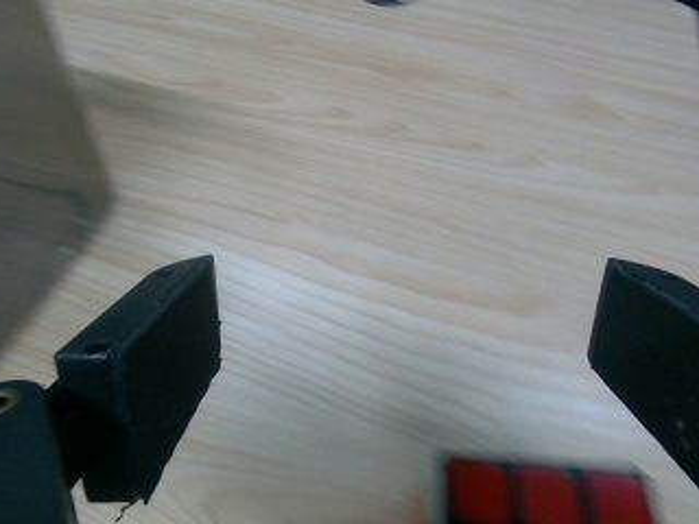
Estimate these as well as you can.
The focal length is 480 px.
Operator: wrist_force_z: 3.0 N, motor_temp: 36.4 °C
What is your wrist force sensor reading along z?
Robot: My wrist force sensor reads 3.0 N along z.
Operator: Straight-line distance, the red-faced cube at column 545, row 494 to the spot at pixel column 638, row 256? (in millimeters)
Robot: 168 mm
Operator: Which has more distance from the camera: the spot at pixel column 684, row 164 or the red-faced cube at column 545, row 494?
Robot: The spot at pixel column 684, row 164
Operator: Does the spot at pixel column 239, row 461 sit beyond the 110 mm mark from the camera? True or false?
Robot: True
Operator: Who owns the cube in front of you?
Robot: I can't tell from the photo who owns the cube.
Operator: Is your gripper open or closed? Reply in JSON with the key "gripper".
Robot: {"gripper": "open"}
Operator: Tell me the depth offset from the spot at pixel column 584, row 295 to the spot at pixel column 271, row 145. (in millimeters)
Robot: 57 mm
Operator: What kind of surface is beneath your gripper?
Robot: A light wood-grain surface
